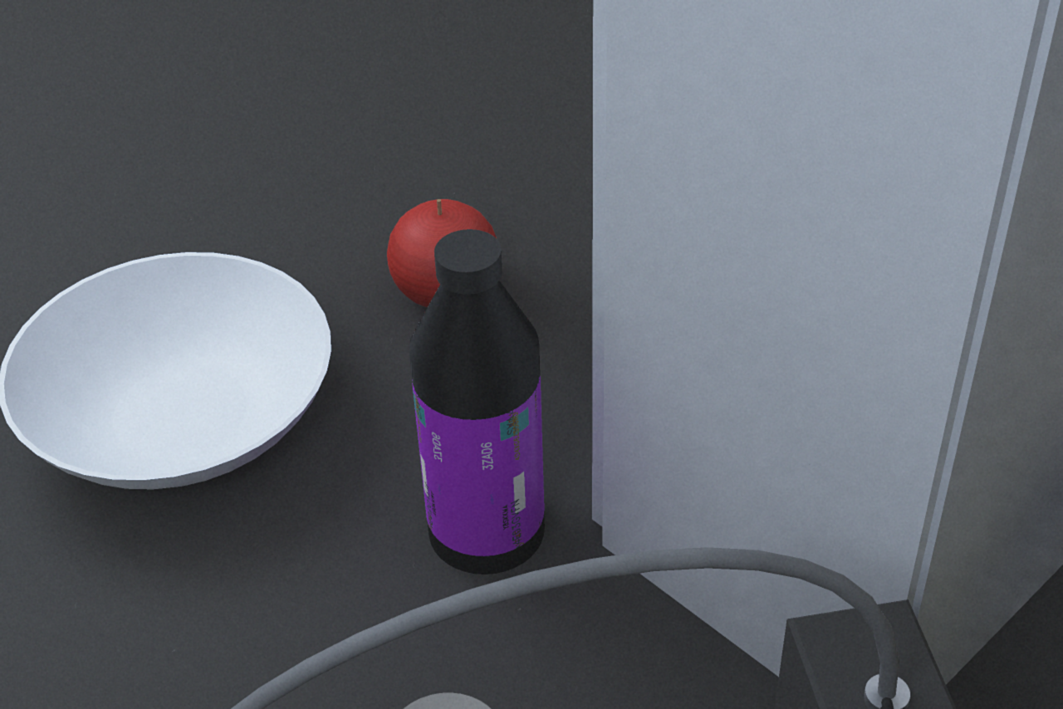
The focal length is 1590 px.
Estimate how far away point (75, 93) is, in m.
1.151
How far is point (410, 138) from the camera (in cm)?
110.1
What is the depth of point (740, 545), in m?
0.736
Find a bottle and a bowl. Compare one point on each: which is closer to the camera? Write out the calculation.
Bottle: pixel (478, 412), depth ≈ 73.9 cm
Bowl: pixel (165, 369), depth ≈ 93.2 cm
Comparison: 73.9 < 93.2
Closer to the camera: bottle
